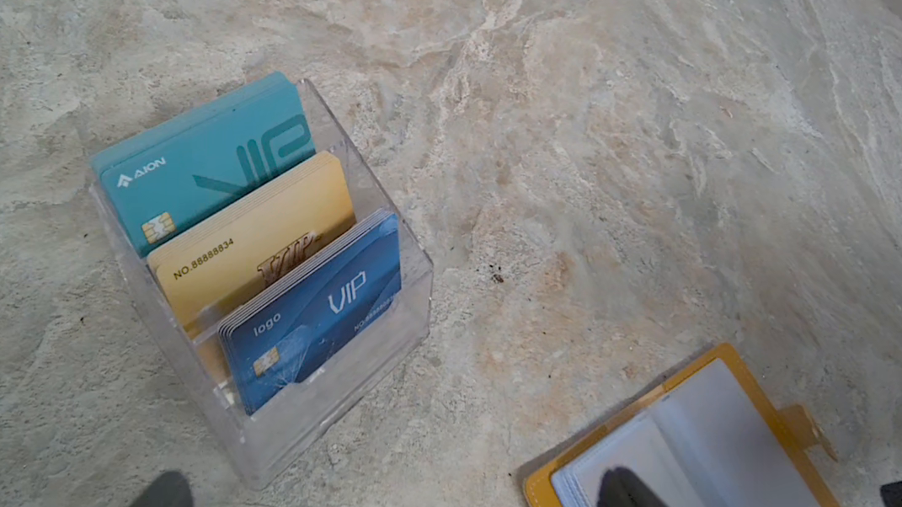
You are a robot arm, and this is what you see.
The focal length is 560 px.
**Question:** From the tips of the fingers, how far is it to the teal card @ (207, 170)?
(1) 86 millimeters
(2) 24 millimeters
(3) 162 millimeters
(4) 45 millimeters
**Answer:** 3

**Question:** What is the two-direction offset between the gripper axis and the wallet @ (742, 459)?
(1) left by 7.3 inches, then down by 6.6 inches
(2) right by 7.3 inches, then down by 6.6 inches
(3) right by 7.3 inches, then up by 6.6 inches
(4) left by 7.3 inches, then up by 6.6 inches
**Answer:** 2

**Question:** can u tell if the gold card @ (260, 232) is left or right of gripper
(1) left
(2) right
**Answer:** 1

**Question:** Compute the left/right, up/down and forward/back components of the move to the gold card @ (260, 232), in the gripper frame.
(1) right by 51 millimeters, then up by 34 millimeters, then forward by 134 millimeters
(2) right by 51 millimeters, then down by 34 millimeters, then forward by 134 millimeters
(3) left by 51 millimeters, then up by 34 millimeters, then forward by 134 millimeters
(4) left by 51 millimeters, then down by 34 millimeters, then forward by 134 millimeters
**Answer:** 4

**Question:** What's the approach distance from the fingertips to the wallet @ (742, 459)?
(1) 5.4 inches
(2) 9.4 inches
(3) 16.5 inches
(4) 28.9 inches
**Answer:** 1

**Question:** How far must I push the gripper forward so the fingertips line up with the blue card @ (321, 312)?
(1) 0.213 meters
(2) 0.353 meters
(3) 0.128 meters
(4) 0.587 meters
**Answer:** 3

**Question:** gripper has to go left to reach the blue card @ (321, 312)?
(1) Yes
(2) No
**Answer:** 1

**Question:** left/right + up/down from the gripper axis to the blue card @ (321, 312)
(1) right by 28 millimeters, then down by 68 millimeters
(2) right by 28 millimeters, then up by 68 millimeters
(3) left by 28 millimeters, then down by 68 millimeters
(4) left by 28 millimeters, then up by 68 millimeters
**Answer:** 3

